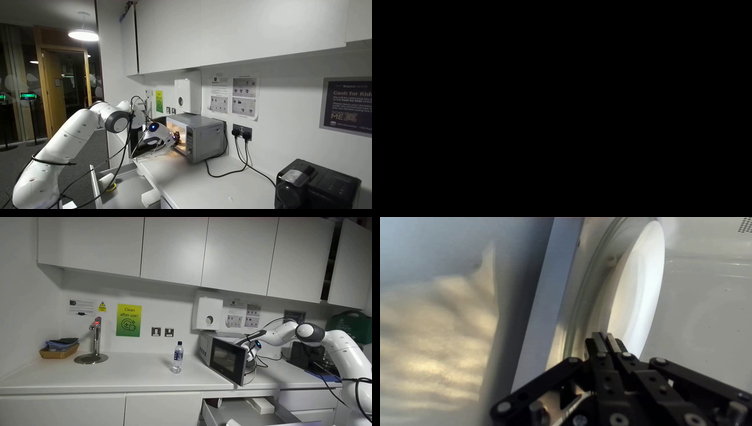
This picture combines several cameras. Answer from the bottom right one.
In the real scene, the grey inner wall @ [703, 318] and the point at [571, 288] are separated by 28.2 centimeters, point to point.
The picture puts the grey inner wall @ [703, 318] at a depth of 32.2 centimeters.
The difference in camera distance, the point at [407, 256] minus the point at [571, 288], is -4.9 centimeters.
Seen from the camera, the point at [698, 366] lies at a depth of 32.2 centimeters.
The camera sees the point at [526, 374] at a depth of 15.8 centimeters.
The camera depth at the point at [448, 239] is 11.2 centimeters.
